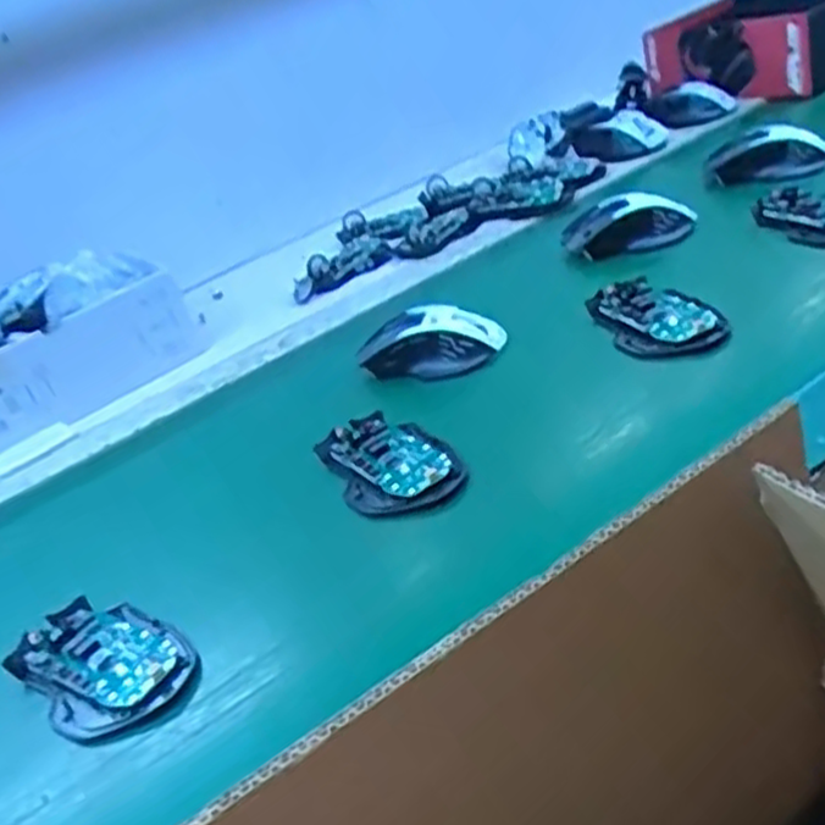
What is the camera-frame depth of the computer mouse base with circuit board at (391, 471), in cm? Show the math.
Opposite edges: (363, 416), (423, 511)
True span across the view ~ 7.3 cm
Span in the image = sqrt((423 - 363)**2 + (511 - 416)**2) = 112 px
Focal length ~ 860 px
Depth = focal length * true span / span in the image = 860 * 7.3 / 112 = 56.1 cm
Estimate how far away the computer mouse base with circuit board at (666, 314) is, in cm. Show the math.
Opposite edges: (591, 297), (720, 347)
True span across the view ~ 9.9 cm
Span in the image = sqrt((720 - 591)**2 + (347 - 297)**2) = 138 px
Depth = focal length * true span / span in the image = 860 * 9.9 / 138 = 61.7 cm
